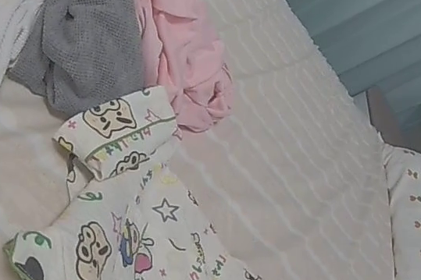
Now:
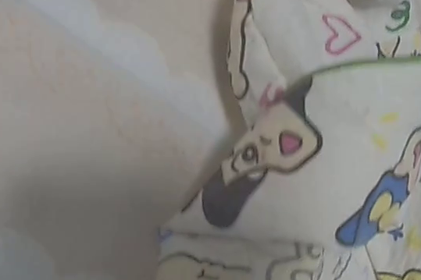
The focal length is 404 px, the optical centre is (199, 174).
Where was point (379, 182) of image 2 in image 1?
out of view
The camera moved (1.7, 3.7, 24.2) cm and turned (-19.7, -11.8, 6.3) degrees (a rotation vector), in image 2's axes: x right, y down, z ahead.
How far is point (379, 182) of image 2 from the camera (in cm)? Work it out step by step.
In image 1: out of view, so can't triangulate
Depth by eye ~ 10.9 cm
